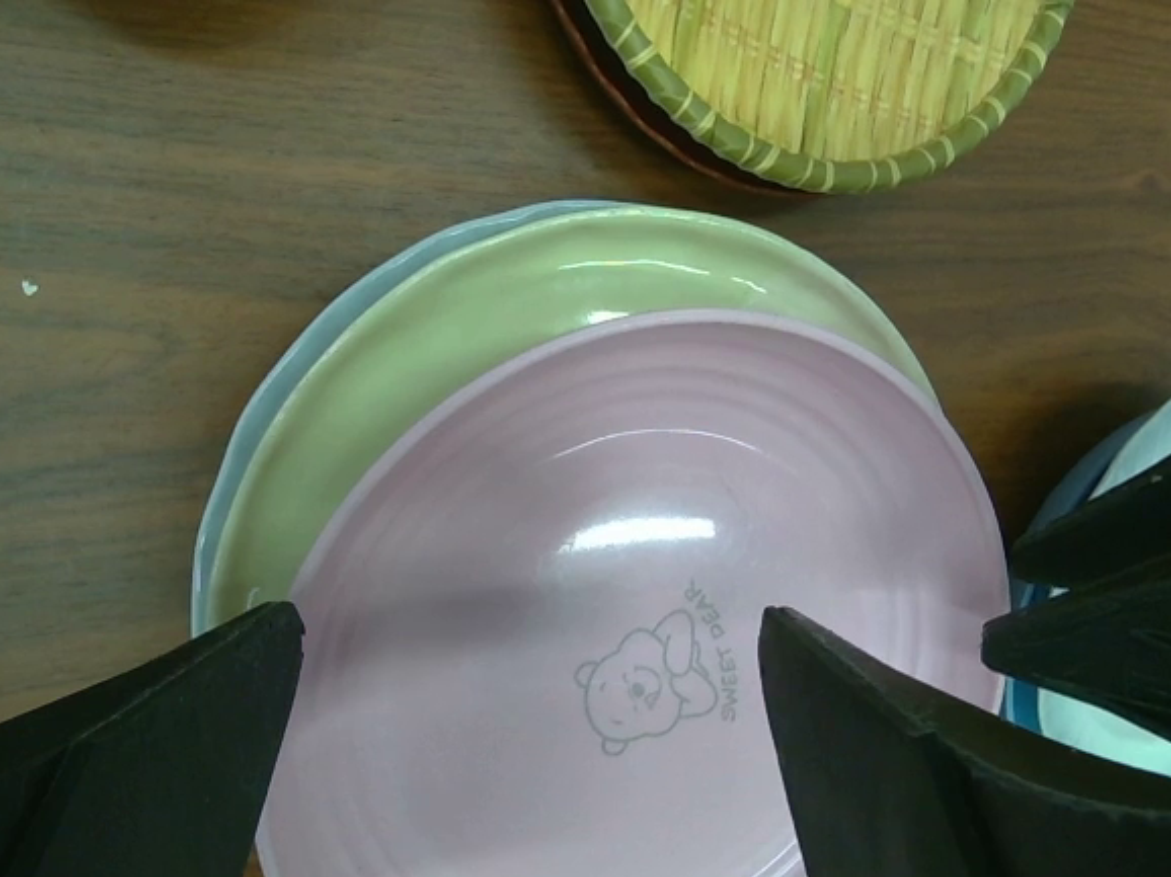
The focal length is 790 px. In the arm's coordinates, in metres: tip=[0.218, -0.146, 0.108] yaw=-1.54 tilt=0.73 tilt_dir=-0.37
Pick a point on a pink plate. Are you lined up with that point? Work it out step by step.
Pink plate: pixel (529, 774)
Going straight down, the gripper lands at: (477, 566)
Gap right in the image ≈ 0.013 m
Gap up in the image ≈ -0.057 m
Image right, in the arm's axes = (cos(yaw), sin(yaw)) = (cos(-1.54), sin(-1.54)) = (0.031, -1.000)
Image up, in the arm's axes = (-sin(yaw), cos(yaw)) = (1.000, 0.031)
Move = gap right · image right + gap up · image up = 0.013 · (0.031, -1.000) + (-0.057) · (1.000, 0.031) = (-0.057, -0.015) m
New position = tip + move = (0.218, -0.146) + (-0.057, -0.015) = (0.161, -0.161) m
Length of the move = √((-0.057)² + (-0.015)²) = 0.059 m
Lined up (within 0.02 m)? 0.059 ≥ 0.02, so no
